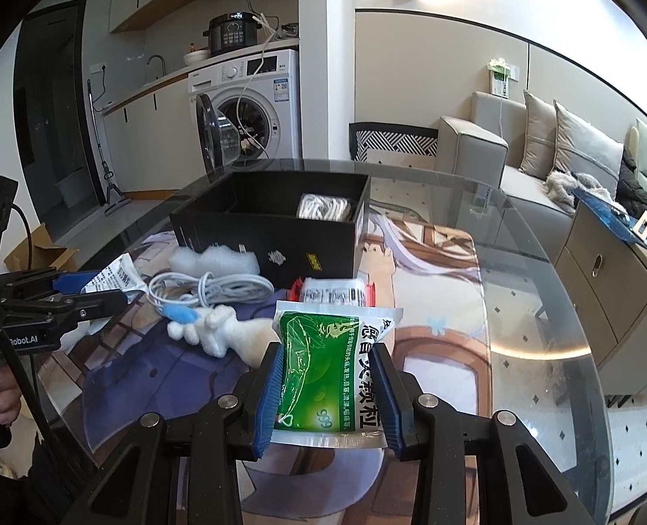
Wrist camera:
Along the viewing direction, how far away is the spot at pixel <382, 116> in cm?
145.0
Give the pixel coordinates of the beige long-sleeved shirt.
Beige long-sleeved shirt not visible.
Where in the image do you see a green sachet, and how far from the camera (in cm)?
<327, 367>, 10.7 centimeters
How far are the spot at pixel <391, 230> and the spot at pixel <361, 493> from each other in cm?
28.7
